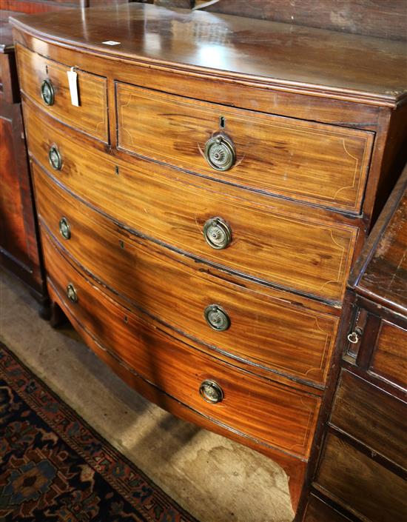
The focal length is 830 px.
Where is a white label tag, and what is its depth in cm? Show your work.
Location: (73, 87)
Endpoints: (71, 67), (75, 106)
Size in the image = √((75 − 71)² + (106 − 67)²) = 39 px
Real size ≈ 8.5 cm
Distance = focal length × real size / size in the image = 830 × 8.5 / 39 = 180.9 cm
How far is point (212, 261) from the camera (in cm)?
171.7
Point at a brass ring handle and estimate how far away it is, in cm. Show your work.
Location: (220, 152)
Endpoints: (214, 136), (226, 169)
Size in the image = √((226 − 214)² + (169 − 136)²) = 35 px
Real size ≈ 6.8 cm
Distance = focal length × real size / size in the image = 830 × 6.8 / 35 = 161.3 cm
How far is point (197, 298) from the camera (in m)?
1.792
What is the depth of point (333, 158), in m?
1.465
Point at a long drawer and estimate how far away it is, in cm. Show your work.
Location: (202, 208)
Endpoints: (30, 146), (347, 273)
Size in the image = √((347 − 30)² + (273 − 146)²) = 341 px
Real size ≈ 68.9 cm
Distance = focal length × real size / size in the image = 830 × 68.9 / 341 = 167.7 cm
